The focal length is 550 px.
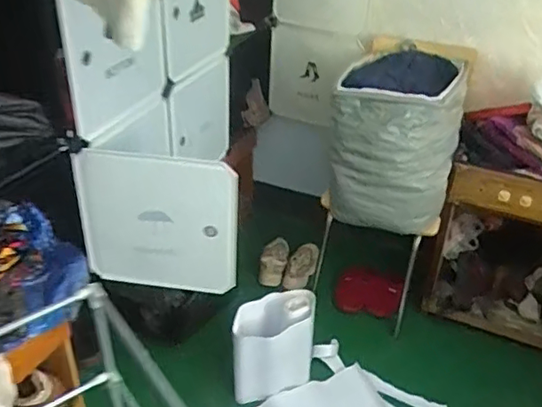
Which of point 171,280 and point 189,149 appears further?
point 189,149

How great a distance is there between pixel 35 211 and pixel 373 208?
1.01m

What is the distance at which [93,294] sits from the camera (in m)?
0.73

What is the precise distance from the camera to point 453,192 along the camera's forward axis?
1720 millimetres

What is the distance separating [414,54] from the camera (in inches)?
76.54

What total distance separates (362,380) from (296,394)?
0.711 feet

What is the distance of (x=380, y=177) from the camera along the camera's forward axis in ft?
5.52

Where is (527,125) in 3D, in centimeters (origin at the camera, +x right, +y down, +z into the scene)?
(78.1, -23.7, 168.1)

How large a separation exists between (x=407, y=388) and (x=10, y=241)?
124.8cm

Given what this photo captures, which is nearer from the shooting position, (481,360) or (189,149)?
(189,149)

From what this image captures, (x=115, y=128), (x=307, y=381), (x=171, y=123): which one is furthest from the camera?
(x=307, y=381)

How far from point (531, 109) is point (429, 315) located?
0.83 metres

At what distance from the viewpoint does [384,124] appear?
5.158ft

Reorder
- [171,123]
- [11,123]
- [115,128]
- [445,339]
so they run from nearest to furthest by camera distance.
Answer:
[11,123] < [115,128] < [171,123] < [445,339]

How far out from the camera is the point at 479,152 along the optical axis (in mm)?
1793

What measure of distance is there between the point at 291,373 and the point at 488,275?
3.155 ft

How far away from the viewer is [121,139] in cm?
133.3

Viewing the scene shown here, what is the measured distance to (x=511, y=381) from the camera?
1819mm

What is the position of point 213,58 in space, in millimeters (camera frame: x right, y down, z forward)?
(-174, -440, 1673)

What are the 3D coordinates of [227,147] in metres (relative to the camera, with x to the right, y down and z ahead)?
(-0.153, -0.193, 1.920)

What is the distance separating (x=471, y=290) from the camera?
219.5 cm

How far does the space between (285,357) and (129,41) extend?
112.8cm

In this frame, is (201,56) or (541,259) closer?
(201,56)
